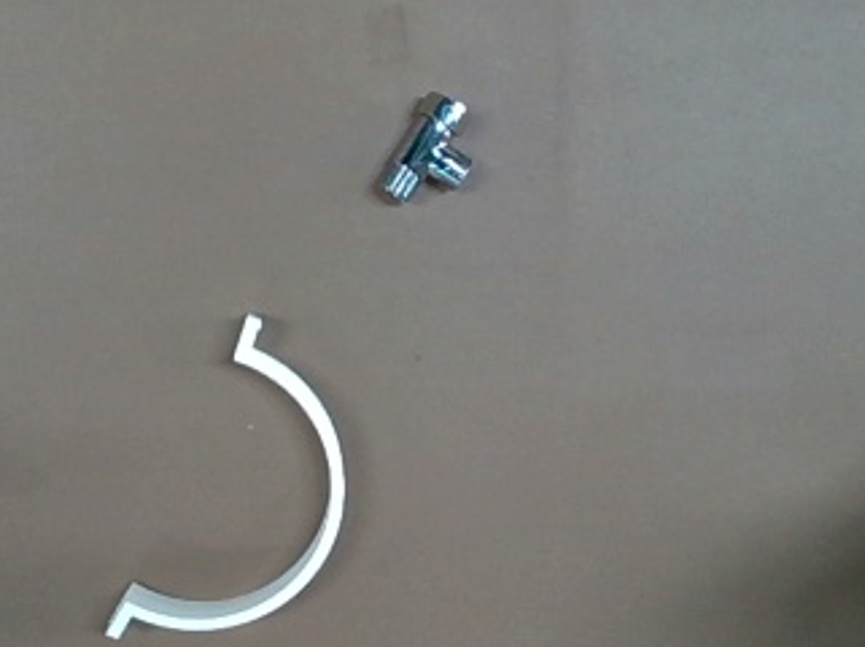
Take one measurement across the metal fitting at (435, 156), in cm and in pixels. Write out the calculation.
True size ~ 3.7 cm
Endpoints: (405, 142), (468, 172)
Size in pixels = sqrt((468 - 405)**2 + (172 - 142)**2) = 70 px
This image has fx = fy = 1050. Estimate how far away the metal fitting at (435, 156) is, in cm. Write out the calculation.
Depth = focal length * true size / size in pixels = 1050 * 3.7 / 70 = 55.5 cm
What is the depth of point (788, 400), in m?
0.582
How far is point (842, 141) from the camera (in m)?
0.566
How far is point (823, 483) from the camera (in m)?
0.588
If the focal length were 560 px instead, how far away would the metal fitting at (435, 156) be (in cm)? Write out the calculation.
Depth = focal length * true size / size in pixels = 560 * 3.7 / 70 = 29.6 cm
